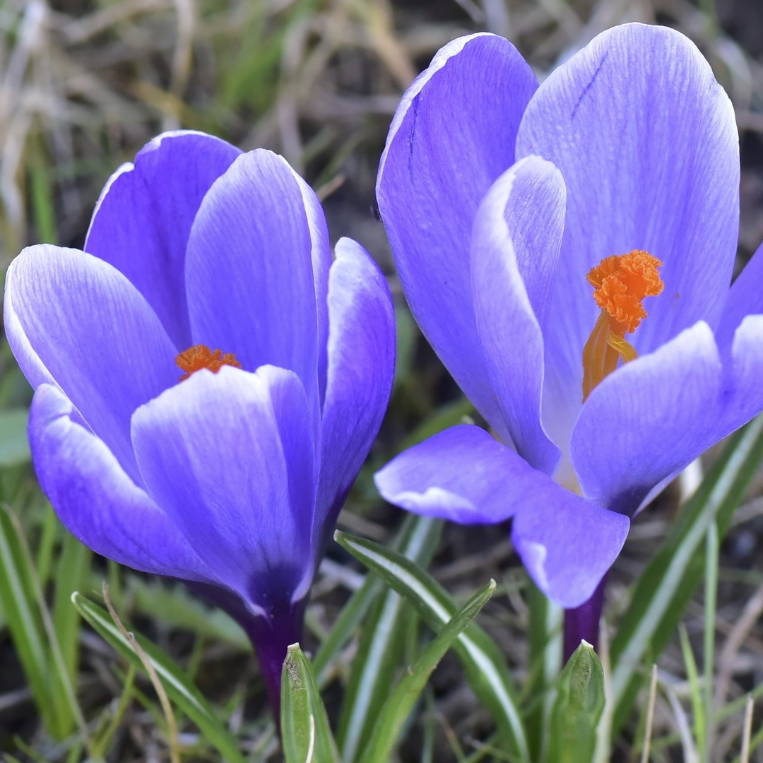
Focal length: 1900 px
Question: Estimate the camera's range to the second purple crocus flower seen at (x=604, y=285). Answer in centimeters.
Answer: Depth: 17 centimeters.

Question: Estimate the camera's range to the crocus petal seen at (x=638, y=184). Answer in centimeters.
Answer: Depth: 18 centimeters.

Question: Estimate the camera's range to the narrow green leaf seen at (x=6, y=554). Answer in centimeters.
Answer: Depth: 20 centimeters.

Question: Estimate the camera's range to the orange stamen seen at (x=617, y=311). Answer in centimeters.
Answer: Depth: 17 centimeters.

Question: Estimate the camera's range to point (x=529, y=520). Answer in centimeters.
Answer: Depth: 15 centimeters.

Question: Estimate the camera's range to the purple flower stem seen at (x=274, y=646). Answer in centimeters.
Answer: Depth: 18 centimeters.

